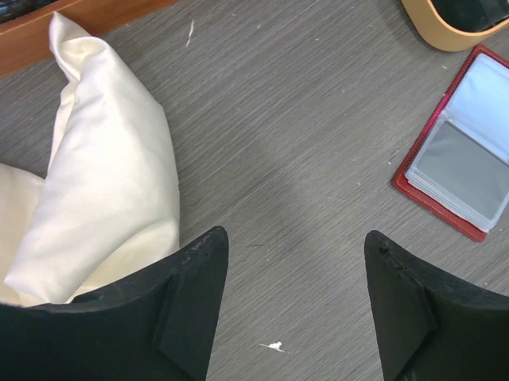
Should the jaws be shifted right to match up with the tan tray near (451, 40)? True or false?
True.
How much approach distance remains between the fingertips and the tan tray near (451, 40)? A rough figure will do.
Looks like 20 centimeters.
